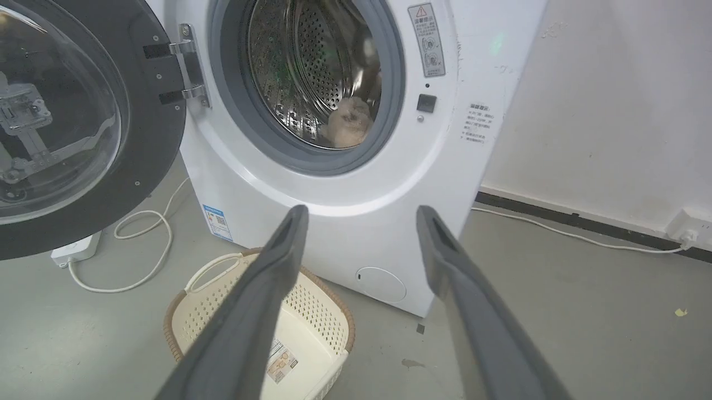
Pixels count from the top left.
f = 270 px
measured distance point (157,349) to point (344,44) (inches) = 33
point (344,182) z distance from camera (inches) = 19
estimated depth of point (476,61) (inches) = 12
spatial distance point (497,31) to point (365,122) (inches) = 13
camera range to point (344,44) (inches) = 29
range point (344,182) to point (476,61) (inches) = 11
